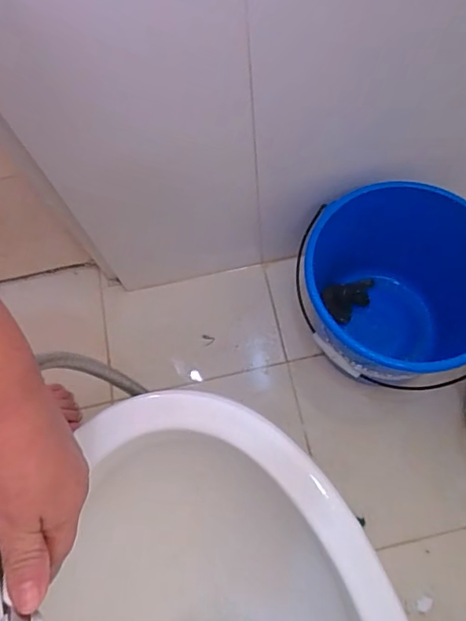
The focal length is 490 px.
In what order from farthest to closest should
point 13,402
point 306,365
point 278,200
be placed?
point 306,365 > point 278,200 > point 13,402

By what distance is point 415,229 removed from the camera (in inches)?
26.89

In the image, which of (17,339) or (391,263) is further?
(391,263)

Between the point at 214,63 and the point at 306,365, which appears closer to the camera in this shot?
the point at 214,63

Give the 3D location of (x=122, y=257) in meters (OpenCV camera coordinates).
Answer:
(-0.185, -0.090, 0.820)

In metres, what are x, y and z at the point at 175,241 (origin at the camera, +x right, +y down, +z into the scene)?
(-0.094, -0.115, 0.804)

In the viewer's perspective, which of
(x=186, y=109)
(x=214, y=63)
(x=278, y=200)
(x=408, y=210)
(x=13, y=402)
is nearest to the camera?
(x=13, y=402)

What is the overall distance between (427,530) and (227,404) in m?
0.484

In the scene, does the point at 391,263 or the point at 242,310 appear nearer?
the point at 391,263

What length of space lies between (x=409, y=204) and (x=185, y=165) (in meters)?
0.314

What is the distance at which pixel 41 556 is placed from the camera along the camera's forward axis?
27.1 cm

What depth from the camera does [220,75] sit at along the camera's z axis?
1.733ft

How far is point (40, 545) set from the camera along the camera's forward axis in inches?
10.72

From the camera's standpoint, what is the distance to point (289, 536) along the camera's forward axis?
49.4 cm

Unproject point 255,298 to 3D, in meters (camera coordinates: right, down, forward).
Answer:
(0.041, -0.023, 0.855)

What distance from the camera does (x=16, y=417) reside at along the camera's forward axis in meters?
0.263

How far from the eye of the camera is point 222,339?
0.855m

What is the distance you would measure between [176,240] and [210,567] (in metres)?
0.477

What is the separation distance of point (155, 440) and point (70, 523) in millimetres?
183

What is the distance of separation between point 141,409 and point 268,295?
0.443 m

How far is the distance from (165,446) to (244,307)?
0.415 meters

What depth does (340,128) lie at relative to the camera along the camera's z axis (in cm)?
64.4

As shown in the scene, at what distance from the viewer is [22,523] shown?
266 mm
